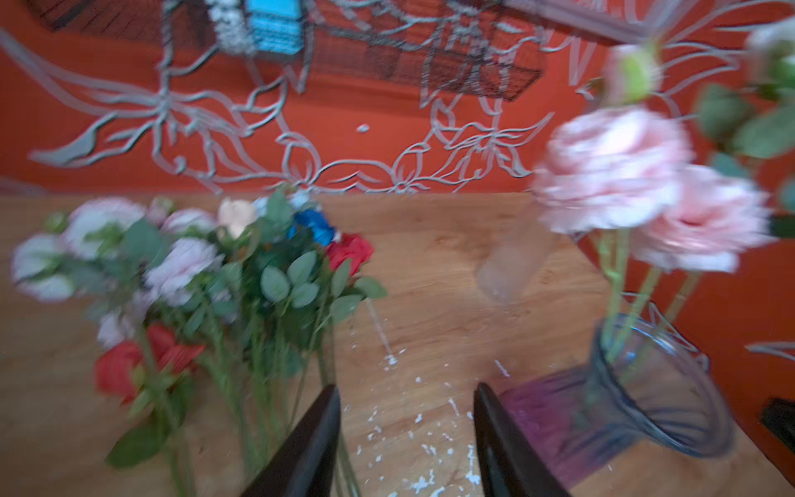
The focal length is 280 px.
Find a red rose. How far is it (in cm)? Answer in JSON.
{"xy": [352, 247], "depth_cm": 47.0}
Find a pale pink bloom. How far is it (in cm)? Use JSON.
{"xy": [605, 183], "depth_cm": 13.8}
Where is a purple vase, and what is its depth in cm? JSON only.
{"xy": [584, 411], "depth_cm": 24.3}
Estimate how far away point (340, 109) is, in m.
0.53
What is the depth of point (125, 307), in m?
0.31
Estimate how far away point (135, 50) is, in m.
0.39
